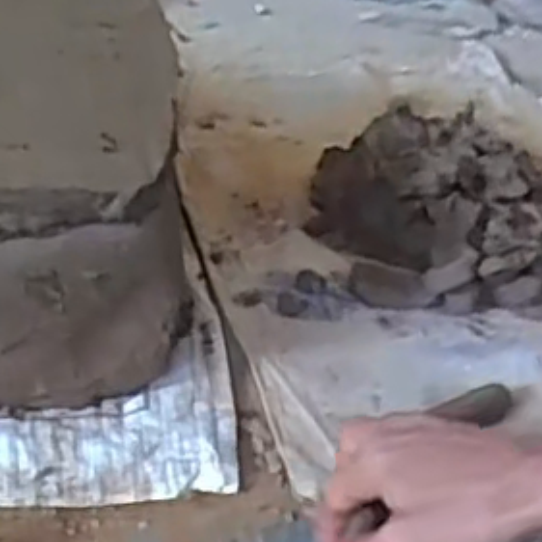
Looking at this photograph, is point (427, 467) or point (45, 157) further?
point (45, 157)

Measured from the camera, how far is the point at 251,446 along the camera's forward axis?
2.205 feet

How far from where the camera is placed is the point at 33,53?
72.0 cm

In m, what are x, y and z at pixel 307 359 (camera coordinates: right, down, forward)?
(0.025, 0.061, 0.748)

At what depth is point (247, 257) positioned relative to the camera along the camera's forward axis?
2.821 feet

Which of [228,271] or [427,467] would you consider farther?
[228,271]

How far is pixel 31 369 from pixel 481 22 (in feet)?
2.916

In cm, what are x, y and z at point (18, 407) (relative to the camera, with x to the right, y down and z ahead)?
(-15.7, 8.5, 67.3)

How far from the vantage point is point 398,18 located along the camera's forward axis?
1377 millimetres

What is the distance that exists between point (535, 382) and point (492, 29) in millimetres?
717

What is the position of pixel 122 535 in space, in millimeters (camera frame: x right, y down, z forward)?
(-83, 148, 603)

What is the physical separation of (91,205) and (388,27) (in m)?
0.838

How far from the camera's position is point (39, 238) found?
597mm

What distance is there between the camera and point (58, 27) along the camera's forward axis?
73.4cm

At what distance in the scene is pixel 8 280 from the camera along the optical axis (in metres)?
0.610

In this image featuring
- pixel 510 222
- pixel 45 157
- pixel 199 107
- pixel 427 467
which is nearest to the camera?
pixel 427 467

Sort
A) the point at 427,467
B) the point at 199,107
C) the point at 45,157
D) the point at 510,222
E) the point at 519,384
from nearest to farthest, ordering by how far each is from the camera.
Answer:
the point at 427,467
the point at 45,157
the point at 519,384
the point at 510,222
the point at 199,107

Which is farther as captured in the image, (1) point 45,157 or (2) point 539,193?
(2) point 539,193

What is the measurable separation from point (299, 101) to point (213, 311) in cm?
41.1

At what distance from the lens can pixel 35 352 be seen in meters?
0.646

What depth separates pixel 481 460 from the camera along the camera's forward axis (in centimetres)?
50.0

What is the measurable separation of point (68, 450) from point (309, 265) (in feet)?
0.909

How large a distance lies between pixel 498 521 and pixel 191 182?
522 mm
